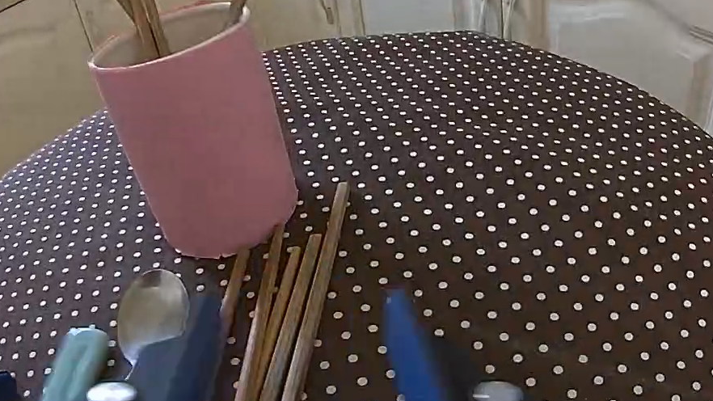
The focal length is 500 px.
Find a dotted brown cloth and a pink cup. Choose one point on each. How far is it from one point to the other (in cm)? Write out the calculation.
Dotted brown cloth: pixel (568, 228), depth ≈ 21.5 cm
Pink cup: pixel (196, 119), depth ≈ 20.7 cm
Offset in the image plane ≈ 17.9 cm
Depth offset = 21.5 − 20.7 = 0.8 cm
Distance = √(offset in the image plane² + depth offset²) = √(17.9² + 0.8²) = 17.9 cm
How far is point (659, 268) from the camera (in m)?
0.183
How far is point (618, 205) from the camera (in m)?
0.218
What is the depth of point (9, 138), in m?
1.044
